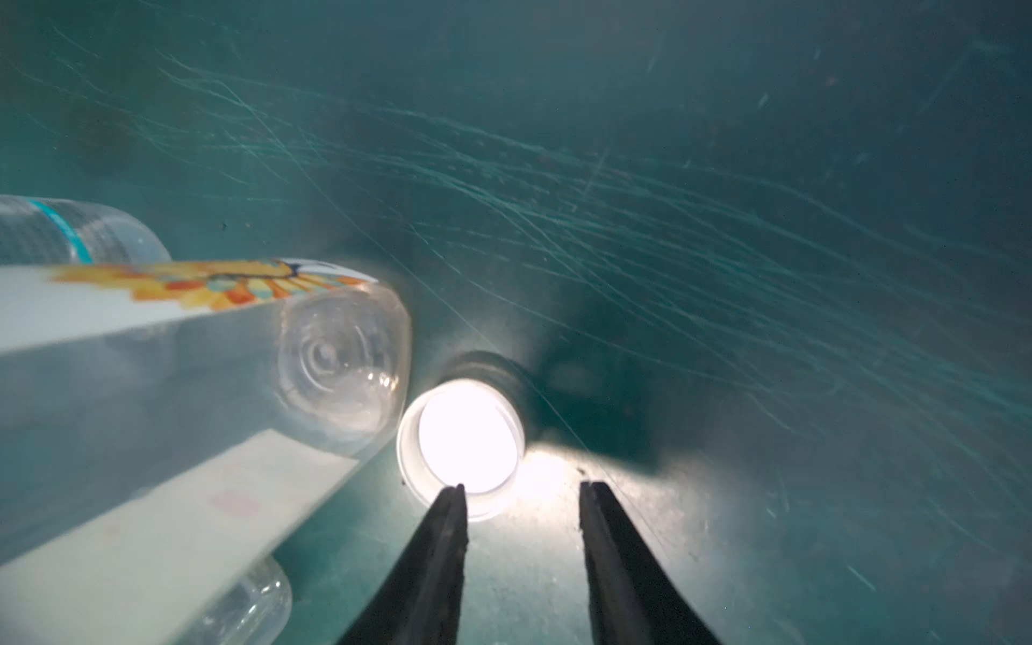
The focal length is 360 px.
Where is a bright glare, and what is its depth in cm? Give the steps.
Position in the image: (467, 444)
Endpoints: (439, 394), (493, 488)
Size in pixels = sqrt((493 - 439)^2 + (488 - 394)^2) = 108 px
Actual size: about 3.6 cm
Distance from the camera = focal length * actual size / size in pixels = 360 * 3.6 / 108 = 12.0 cm
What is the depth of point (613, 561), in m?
0.07
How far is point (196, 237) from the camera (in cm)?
14.0
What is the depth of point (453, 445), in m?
0.13
